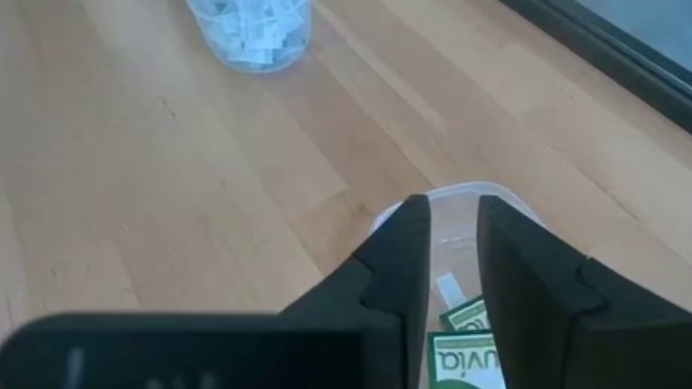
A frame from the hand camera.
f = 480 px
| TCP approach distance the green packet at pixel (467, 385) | 8.3 centimetres |
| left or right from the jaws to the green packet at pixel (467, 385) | right |
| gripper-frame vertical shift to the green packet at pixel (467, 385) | 13.8 centimetres down |
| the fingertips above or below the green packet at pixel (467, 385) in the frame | above |
